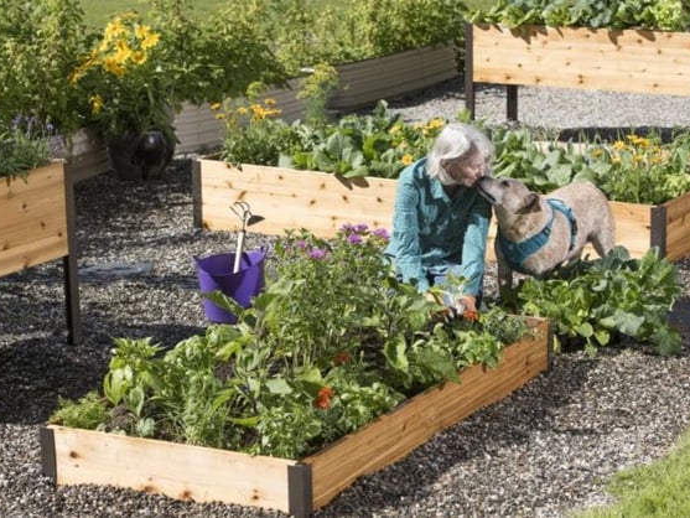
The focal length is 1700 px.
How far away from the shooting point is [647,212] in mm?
8055

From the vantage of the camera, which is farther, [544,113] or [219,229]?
[544,113]

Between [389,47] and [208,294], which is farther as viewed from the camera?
[389,47]

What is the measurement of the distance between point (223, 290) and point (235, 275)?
3.4 inches

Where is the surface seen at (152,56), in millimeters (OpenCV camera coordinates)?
(-1179, -1244, 10414)

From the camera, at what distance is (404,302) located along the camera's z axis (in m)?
5.89

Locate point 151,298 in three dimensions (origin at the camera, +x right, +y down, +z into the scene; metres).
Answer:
(-0.90, 0.18, 7.89)

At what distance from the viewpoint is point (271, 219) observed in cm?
907

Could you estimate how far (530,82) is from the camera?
453 inches

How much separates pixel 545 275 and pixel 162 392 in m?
2.11

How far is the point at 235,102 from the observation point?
36.3 feet

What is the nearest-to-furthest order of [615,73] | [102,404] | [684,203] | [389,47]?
[102,404], [684,203], [615,73], [389,47]

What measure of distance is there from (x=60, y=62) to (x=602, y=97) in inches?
198

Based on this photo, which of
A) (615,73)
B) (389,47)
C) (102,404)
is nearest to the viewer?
(102,404)

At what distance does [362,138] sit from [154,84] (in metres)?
1.71

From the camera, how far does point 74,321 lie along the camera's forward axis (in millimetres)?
7160

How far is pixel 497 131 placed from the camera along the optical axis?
9.32 m

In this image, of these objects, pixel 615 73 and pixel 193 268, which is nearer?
pixel 193 268

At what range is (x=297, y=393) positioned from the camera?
17.5 feet

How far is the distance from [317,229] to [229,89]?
2.09 m

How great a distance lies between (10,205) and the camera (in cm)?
678

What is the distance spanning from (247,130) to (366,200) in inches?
39.9

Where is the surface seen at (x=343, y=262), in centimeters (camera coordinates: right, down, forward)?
(0, 1, 583)
